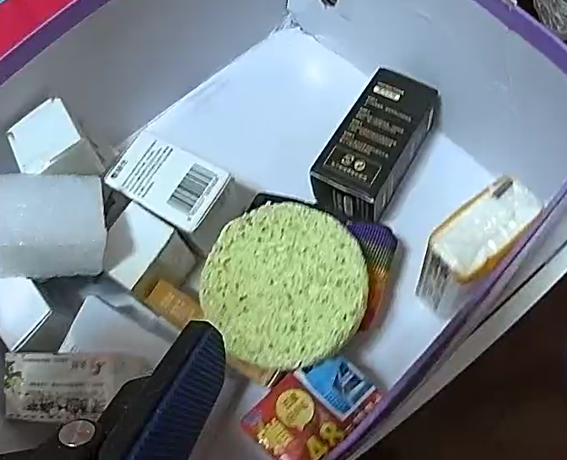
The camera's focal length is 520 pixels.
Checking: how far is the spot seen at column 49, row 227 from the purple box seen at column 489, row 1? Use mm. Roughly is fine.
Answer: 234 millimetres
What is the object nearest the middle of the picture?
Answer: A round green sponge
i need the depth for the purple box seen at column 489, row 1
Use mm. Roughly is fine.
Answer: Roughly 214 millimetres from the viewpoint.
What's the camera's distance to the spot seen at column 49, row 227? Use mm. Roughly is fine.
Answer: Its depth is about 233 millimetres.
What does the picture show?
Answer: A gripper reaches into a purple-edged white box holding a round green sponge, several small cartons and other packaged items.
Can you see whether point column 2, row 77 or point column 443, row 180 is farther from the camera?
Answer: Point column 443, row 180 is the more distant one.
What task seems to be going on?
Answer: Picking items from a box
